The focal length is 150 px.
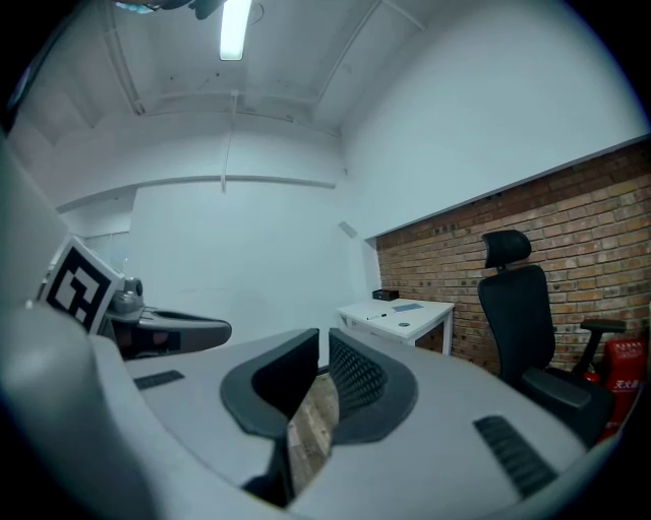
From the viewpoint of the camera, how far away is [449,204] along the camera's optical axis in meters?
0.809

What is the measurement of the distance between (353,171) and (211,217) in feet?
5.392

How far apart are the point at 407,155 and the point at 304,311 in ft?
5.458

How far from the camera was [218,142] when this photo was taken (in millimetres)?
1259

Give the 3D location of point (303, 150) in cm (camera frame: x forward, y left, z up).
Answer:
(163.4, 24.8, 128.2)

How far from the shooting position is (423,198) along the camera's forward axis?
3.191 feet

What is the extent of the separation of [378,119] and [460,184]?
1.103 meters

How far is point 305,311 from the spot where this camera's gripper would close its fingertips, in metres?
1.444

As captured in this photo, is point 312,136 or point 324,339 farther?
point 312,136

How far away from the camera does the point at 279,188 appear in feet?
4.985

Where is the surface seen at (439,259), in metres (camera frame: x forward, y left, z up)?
(1.029, -0.899, -0.022)

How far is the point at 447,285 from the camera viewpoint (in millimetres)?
976

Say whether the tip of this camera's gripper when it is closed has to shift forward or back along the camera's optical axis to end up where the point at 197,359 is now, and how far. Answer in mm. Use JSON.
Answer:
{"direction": "back", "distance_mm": 52}

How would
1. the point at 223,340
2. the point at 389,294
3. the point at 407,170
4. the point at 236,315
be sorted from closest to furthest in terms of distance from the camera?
the point at 223,340
the point at 407,170
the point at 236,315
the point at 389,294

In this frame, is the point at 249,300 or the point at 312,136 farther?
the point at 312,136

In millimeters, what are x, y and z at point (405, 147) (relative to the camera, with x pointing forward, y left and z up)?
(1023, -669, 900)

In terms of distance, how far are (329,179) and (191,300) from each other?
1.901 meters

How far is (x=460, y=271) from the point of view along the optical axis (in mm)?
879

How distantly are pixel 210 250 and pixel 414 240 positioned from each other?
1.828m

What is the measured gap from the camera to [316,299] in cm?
151.6

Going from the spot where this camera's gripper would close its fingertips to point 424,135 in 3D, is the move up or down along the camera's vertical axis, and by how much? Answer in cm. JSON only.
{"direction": "up", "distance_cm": 95.5}

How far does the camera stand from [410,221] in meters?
1.114

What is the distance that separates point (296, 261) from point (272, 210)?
56.8 centimetres

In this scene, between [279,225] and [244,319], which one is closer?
[244,319]

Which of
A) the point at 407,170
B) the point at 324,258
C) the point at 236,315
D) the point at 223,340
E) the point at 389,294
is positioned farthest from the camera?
the point at 324,258

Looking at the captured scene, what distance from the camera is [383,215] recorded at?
1.365 metres

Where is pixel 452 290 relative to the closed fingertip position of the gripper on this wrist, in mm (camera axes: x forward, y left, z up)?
(830, -959, -203)
